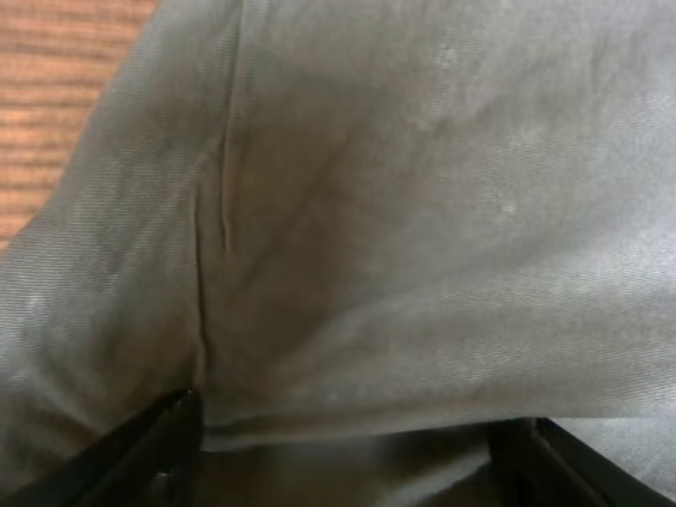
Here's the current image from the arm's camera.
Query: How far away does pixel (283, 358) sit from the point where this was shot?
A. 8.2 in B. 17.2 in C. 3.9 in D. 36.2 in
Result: C
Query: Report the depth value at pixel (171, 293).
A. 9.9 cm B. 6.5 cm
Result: A
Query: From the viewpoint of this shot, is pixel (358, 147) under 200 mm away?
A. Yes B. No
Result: A
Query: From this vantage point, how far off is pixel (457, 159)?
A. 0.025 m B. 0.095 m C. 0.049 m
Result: B
